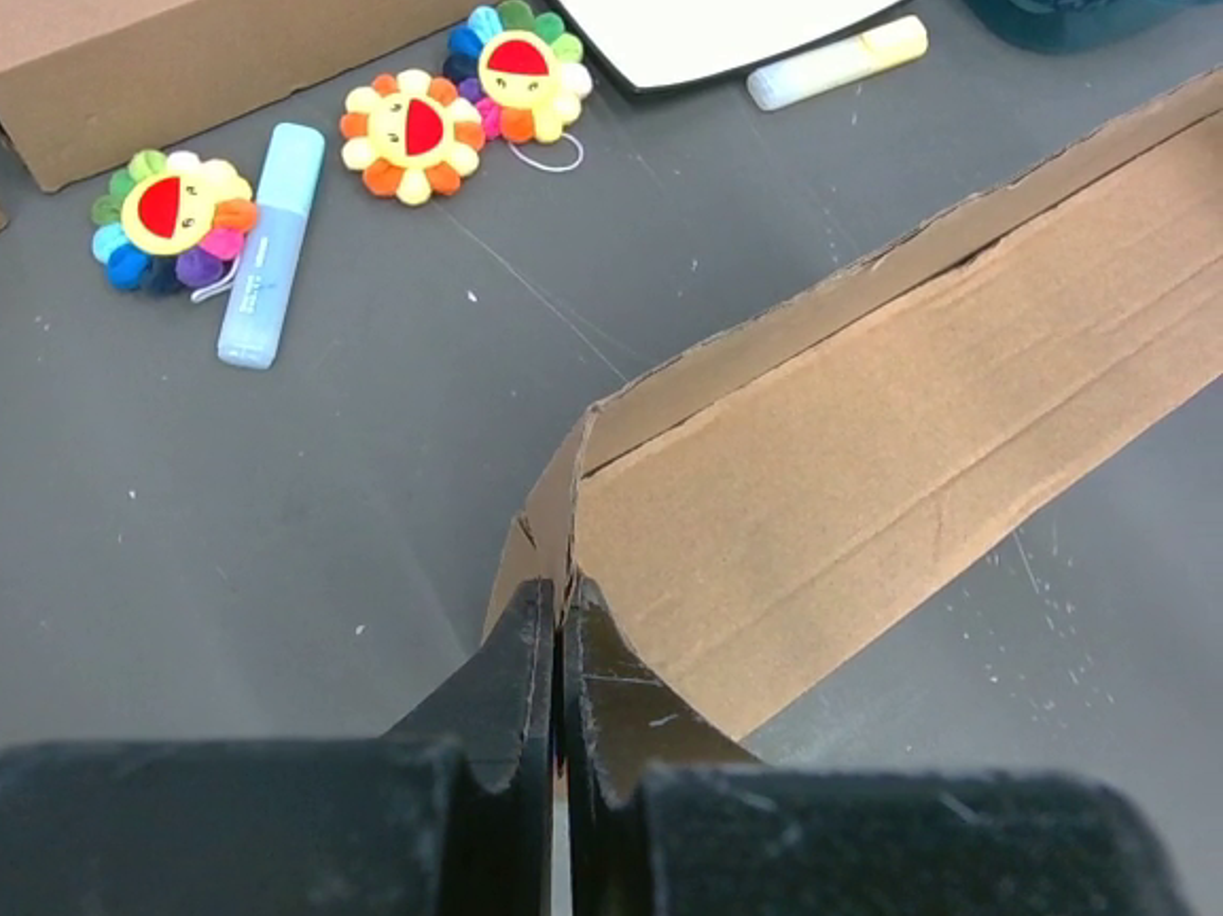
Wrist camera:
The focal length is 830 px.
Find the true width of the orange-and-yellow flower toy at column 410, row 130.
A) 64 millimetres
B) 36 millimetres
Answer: A)
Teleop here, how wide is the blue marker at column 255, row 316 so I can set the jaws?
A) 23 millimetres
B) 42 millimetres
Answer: A)
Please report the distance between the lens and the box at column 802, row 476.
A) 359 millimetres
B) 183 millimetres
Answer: B)
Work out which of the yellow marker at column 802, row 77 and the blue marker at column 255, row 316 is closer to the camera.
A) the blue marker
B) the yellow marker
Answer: A)
